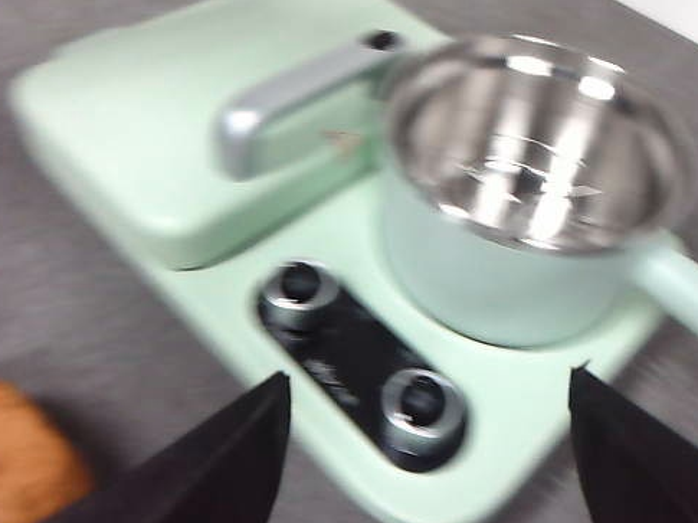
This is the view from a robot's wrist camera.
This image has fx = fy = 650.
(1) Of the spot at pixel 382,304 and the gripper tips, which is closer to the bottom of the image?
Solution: The gripper tips.
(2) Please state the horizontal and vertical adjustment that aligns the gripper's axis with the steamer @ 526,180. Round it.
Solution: 6 cm to the right, 4 cm down.
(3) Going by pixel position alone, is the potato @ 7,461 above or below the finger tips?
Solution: Below.
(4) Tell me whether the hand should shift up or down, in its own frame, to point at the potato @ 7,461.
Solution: Down.
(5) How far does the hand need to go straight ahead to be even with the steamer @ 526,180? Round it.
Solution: ~27 cm.
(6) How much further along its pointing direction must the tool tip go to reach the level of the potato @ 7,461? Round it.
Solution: ~13 cm.
